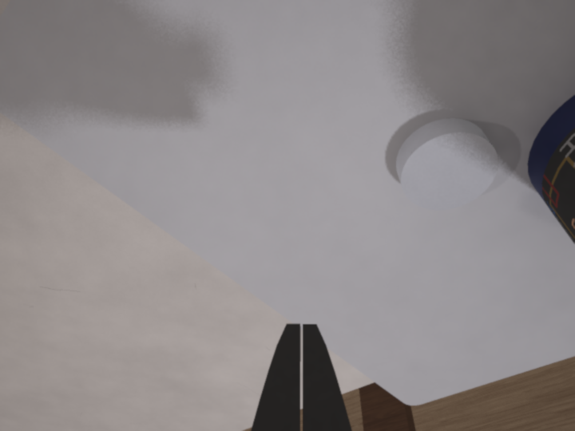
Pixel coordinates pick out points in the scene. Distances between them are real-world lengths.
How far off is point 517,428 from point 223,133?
265.2cm

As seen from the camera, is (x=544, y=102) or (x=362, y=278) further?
(x=362, y=278)

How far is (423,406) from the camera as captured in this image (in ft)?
6.791

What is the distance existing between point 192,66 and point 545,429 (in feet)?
9.026

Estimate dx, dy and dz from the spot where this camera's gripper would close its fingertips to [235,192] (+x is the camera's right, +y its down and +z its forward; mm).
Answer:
(-29, -45, 80)

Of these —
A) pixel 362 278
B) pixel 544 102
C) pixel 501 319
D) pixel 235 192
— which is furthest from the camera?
pixel 501 319

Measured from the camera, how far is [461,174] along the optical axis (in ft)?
0.579

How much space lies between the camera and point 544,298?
0.247m

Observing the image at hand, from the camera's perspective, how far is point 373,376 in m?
0.312

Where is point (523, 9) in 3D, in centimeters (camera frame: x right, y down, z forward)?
(8.4, -7.3, 14.6)

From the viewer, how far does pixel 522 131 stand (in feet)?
0.579

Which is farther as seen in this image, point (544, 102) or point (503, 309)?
point (503, 309)

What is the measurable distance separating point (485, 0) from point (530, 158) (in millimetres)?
74

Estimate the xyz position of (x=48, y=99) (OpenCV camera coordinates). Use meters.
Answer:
(-0.100, -0.049, 0.173)

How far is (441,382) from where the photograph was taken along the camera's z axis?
315 mm

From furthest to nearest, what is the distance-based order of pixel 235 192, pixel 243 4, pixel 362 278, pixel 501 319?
pixel 501 319
pixel 362 278
pixel 235 192
pixel 243 4

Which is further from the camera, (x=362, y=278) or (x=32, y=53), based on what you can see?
(x=362, y=278)

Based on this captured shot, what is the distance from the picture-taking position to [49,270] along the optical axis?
0.801 ft

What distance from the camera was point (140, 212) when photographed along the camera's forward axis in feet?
0.696

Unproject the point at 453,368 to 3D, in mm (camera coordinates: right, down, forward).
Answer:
(121, 112, 301)

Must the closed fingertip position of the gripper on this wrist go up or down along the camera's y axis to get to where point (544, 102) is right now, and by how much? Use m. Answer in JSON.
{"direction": "up", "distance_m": 0.080}

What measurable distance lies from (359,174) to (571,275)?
14.4 centimetres

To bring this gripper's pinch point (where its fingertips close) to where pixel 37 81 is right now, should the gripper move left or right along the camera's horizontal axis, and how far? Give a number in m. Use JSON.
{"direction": "left", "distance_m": 0.106}

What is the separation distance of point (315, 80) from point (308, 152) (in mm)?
34

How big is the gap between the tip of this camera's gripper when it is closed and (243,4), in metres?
0.114

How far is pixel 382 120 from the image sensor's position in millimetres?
175

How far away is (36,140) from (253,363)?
0.207m
